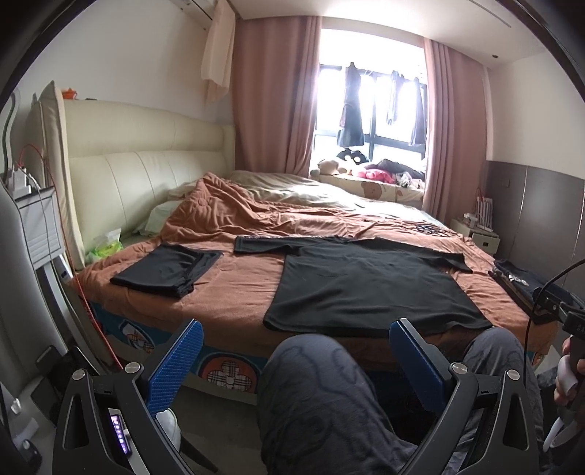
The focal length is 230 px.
1. How far does the spot at (340, 65) lie from the point of view of this shot, in centimeters? Number only.
203
2. distance from camera to the spot at (197, 84), in centimeters? Number only.
120
3. How far back from the lens is the spot at (440, 159), in centimeters? Number only.
164
4. The spot at (209, 104) is how far from the camera, in centimeters? Number only.
146
5. Checking: how far is the spot at (219, 151) from my camera right now, in centimeters? Number only.
177
